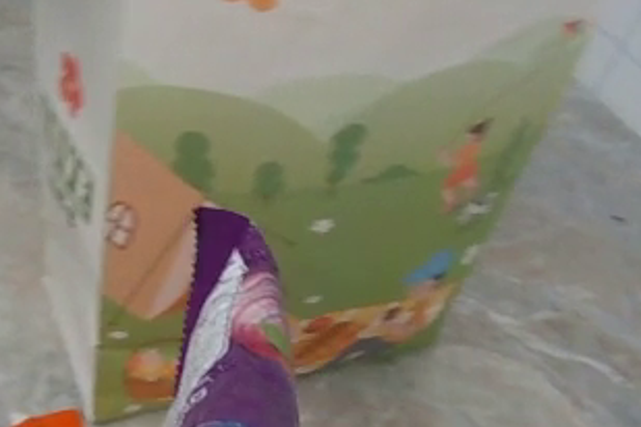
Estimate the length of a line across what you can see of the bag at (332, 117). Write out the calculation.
True size ≈ 22.5 cm
Edge pixels: (40, 117), (550, 117)
Size in pixels = 550 - 40 = 510 px
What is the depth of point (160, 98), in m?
0.282
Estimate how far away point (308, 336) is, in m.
0.404
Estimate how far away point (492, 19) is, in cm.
29.1
